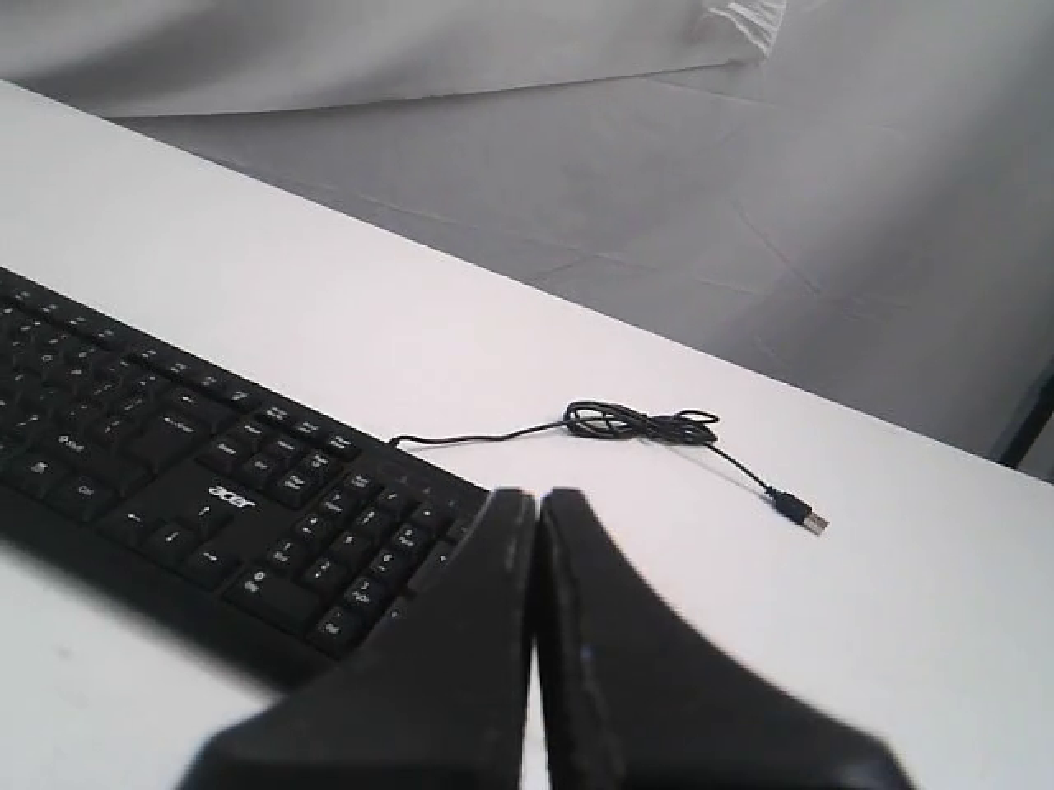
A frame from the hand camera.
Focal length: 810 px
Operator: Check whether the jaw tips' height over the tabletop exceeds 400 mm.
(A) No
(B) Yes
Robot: A
